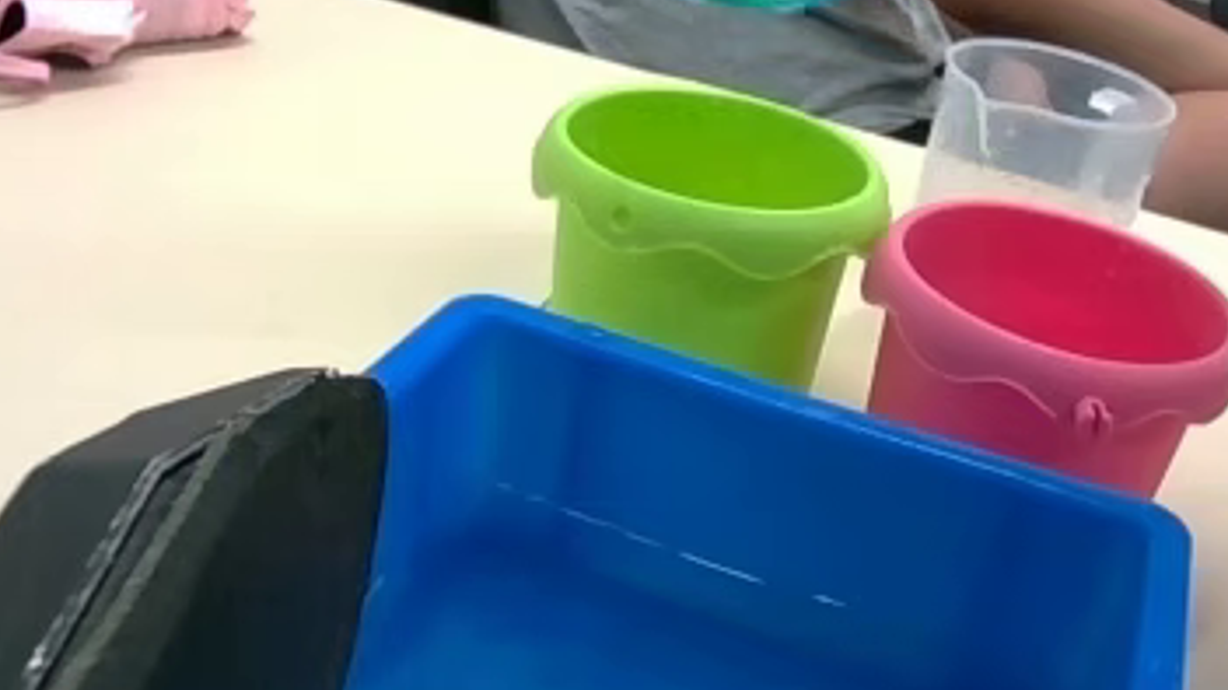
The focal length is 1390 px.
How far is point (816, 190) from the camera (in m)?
0.516
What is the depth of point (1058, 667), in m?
0.346
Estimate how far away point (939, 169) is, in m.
0.600
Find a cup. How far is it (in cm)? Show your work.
Position in the image: (1044, 131)
Edges: (936, 115), (1155, 161)
Size in pixels = √((1155 - 936)² + (161 - 115)²) = 224 px
Actual size ≈ 9.3 cm
Distance from the camera = focal length × actual size / size in pixels = 1390 × 9.3 / 224 = 57.7 cm
